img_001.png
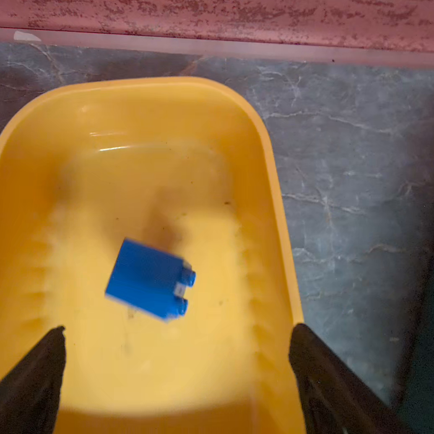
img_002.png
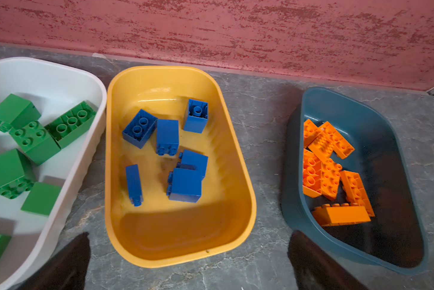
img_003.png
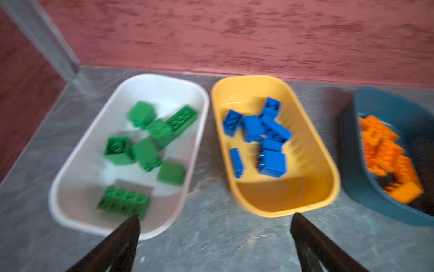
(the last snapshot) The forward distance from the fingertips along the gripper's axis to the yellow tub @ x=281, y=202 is 12.0 cm.
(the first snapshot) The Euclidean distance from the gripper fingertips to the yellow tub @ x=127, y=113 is 14.4 cm.
